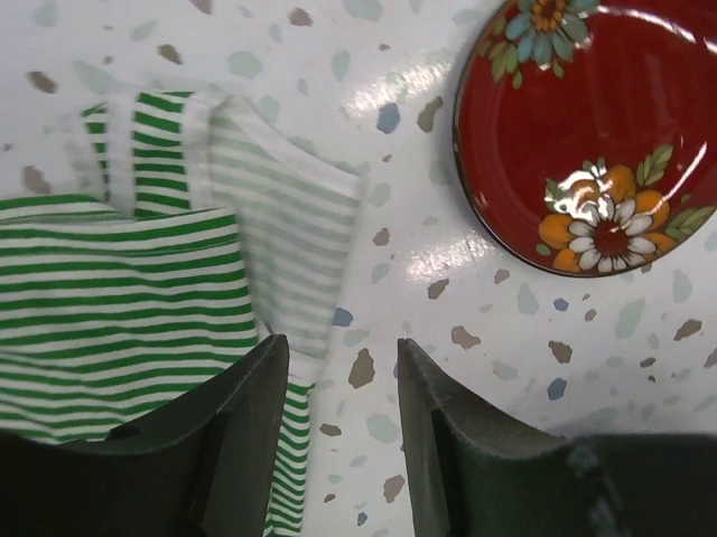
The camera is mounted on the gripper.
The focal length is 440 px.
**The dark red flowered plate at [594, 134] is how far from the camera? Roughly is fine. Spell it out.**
Twenty-three centimetres.

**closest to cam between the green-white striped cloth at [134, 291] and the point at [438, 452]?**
The point at [438, 452].

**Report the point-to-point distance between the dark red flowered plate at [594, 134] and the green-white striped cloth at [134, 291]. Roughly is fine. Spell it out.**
Twenty-six centimetres.

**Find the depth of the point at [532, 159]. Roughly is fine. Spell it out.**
Twenty-three centimetres.

